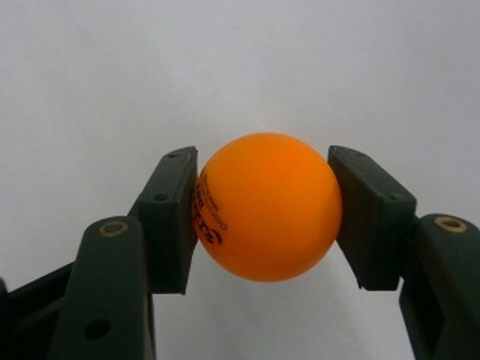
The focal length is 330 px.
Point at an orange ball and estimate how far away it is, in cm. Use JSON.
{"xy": [267, 198], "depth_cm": 8.4}
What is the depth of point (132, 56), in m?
0.177
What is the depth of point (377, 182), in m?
0.082
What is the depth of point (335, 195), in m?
0.091
